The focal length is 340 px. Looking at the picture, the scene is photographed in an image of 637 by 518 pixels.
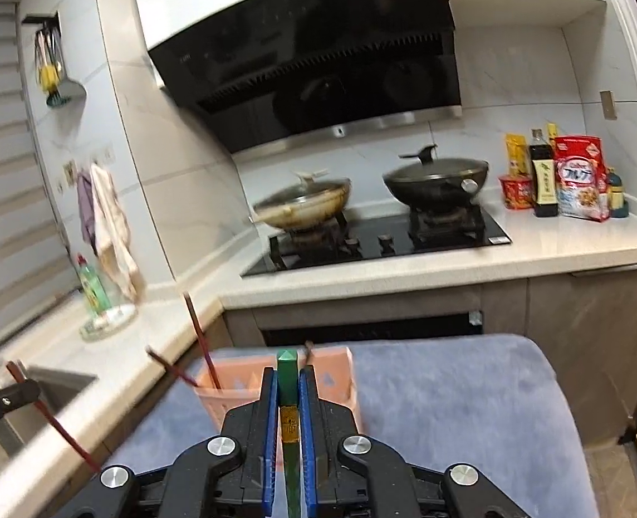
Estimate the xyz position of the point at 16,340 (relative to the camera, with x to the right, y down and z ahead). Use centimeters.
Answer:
(-95.6, 23.3, 76.1)

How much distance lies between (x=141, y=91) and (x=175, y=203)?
0.385m

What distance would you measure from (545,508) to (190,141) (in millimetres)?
1305

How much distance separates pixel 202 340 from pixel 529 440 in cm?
45.0

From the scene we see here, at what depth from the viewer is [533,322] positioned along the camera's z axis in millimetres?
724

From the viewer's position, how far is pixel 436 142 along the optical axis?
1.173 metres

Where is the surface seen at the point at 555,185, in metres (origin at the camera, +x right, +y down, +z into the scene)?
(0.729, -0.243, 0.863)

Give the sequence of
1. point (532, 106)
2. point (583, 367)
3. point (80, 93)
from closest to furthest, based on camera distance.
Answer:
point (583, 367), point (80, 93), point (532, 106)

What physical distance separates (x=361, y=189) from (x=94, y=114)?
97.9 cm

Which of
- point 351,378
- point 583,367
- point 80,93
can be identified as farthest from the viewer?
point 80,93

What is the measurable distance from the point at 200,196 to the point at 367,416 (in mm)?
929

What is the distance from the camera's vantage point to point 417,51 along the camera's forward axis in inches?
35.31

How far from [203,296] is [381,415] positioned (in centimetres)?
64.5

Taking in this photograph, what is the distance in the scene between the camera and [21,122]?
2.738 feet

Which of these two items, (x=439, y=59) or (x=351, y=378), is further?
(x=439, y=59)

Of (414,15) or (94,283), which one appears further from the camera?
(94,283)

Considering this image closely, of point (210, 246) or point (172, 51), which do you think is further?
point (210, 246)

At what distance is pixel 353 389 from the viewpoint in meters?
0.374

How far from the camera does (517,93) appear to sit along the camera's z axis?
40.02 inches

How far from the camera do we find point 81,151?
866 millimetres

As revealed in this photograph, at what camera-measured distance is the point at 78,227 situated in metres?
0.979

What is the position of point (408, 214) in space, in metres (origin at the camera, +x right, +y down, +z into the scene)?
(0.322, -0.160, 1.198)

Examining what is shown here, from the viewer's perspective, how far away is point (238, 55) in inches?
34.94
